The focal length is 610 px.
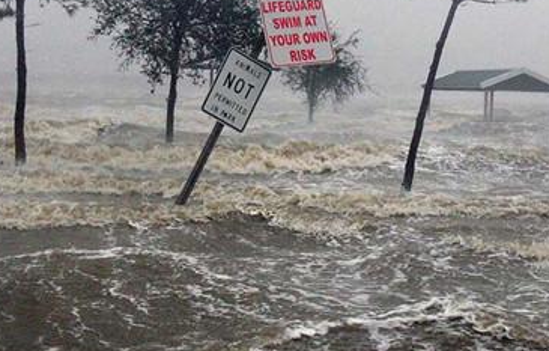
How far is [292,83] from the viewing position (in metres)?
47.8

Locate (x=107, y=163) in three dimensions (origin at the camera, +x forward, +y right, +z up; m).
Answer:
(19.83, -5.51, 0.40)

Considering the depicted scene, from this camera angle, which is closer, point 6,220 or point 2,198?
point 6,220

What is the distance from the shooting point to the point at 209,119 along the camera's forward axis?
1762 inches

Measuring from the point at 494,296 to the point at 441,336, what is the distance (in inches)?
75.6

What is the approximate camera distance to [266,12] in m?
8.81

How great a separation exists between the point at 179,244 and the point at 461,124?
37.1 metres

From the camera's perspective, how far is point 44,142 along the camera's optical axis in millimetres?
23772

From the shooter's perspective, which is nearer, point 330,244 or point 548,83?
point 330,244

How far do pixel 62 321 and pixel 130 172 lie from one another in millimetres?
12461

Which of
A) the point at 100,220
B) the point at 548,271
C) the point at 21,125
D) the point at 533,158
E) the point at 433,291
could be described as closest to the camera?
the point at 433,291

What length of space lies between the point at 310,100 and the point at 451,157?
63.2 ft

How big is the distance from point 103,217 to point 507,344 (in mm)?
7566

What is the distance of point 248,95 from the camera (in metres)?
10.1

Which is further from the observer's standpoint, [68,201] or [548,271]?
[68,201]

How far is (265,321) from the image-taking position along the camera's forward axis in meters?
6.65

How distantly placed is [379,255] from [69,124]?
82.4 ft

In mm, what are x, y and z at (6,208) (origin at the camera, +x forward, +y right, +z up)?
(11649, -5214, -647)

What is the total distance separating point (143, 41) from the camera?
81.4 feet

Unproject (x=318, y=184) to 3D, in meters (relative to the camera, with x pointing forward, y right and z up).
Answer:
(17.52, 1.21, -0.23)

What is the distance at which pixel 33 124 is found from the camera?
29.4 m

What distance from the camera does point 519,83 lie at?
4422 cm

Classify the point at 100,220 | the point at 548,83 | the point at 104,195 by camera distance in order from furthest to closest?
the point at 548,83 > the point at 104,195 > the point at 100,220
